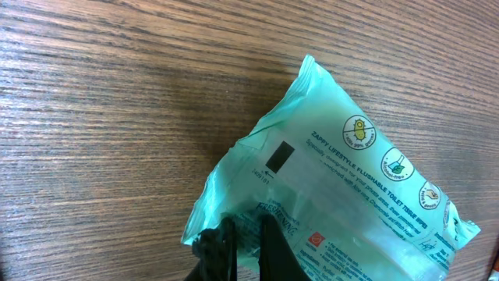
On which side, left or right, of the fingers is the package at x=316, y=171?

Pretty sure it's right.

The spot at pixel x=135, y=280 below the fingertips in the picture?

Yes.

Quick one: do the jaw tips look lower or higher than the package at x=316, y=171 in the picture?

The jaw tips are lower in the picture.

